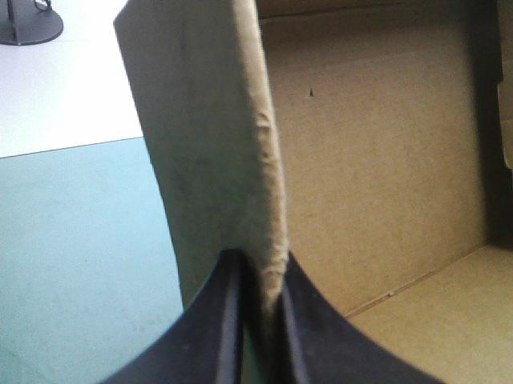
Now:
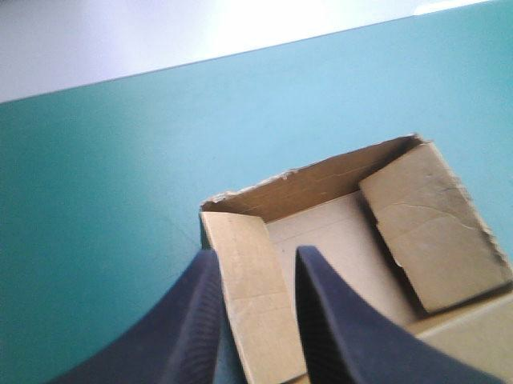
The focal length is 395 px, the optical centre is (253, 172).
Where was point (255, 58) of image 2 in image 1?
[127, 149]
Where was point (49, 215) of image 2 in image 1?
out of view
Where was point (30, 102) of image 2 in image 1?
out of view
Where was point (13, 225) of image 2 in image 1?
out of view
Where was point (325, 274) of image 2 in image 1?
on the gripper
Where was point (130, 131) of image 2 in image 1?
out of view
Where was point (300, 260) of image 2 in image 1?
on the gripper
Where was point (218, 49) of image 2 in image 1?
[81, 139]
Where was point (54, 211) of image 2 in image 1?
out of view
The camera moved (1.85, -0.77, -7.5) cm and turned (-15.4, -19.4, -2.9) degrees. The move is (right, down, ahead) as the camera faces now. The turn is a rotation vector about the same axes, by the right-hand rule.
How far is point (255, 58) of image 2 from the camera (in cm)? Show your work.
In image 1: (127, 149)
Lens distortion: small
Corrected for the turn = (127, 149) rotated by (15.4, 19.4, 2.9) degrees = (267, 38)
Parallax in y = 38 − 58 = -20 px
Pixels from centre = 38 − 172 = -134 px
Depth = (focal length × move down − pixels from centre × move ahead) ÷ parallax = (395 × (-0.77) − (-134) × (-7.5)) ÷ (-20) = (-304.15 − 1005) ÷ (-20) = -1309.15 ÷ (-20) = 65.5 cm
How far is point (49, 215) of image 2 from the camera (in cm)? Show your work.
In image 1: out of view, so can't triangulate
Depth by eye ≈ 50.4 cm
